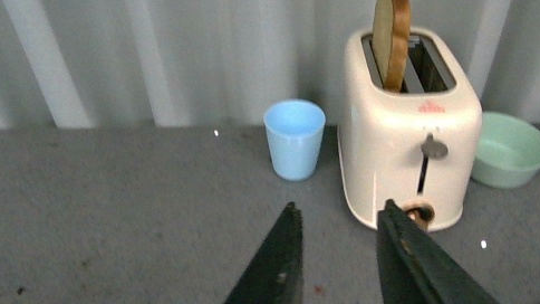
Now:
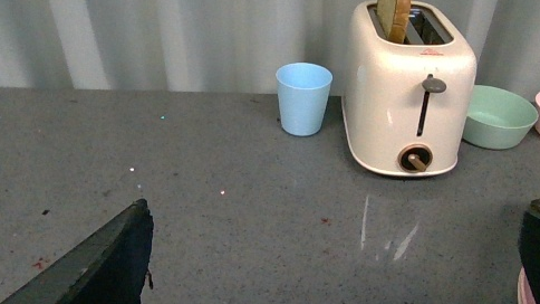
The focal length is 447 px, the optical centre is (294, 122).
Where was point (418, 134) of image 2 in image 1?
[419, 192]
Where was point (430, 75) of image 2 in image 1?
[429, 135]
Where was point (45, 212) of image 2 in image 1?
[19, 291]
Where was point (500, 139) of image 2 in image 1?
[510, 178]
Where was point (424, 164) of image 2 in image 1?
[426, 221]
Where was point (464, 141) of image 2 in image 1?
[471, 182]
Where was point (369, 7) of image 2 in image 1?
[364, 38]
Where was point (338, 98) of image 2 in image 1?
[334, 130]
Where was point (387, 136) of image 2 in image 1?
[385, 194]
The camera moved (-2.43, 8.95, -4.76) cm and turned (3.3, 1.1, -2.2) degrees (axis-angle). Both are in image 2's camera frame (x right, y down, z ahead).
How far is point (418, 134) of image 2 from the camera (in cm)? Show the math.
Same point in image 1: (419, 192)
Lens distortion: small
Without the rotation = (419, 192) rotated by (-3.3, -1.1, 2.2) degrees = (408, 223)
Parallax in y = 223 - 134 = 89 px
Pixels from centre = 223 - 122 = 101 px
Depth = (focal length · move down - pixels from centre · move ahead) / parallax = (447 · 8.95 - 101 · (-4.76)) / 89 = (4000.65 - (-480.76)) / 89 = 4481.41 / 89 = 50.4 cm
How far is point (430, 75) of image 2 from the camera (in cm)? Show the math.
Same point in image 1: (429, 135)
Lens distortion: small
Without the rotation = (429, 135) rotated by (-3.3, -1.1, 2.2) degrees = (419, 166)
Parallax in y = 166 - 75 = 91 px
Pixels from centre = 166 - 122 = 44 px
Depth = (focal length · move down - pixels from centre · move ahead) / parallax = (447 · 8.95 - 44 · (-4.76)) / 91 = (4000.65 - (-209.44)) / 91 = 4210.09 / 91 = 46.3 cm
